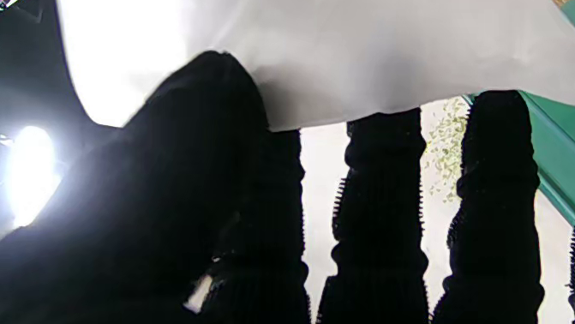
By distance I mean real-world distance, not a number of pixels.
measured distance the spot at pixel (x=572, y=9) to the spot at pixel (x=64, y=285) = 30.2cm
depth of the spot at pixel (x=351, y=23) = 11.0cm
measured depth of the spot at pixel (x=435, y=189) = 72.7cm
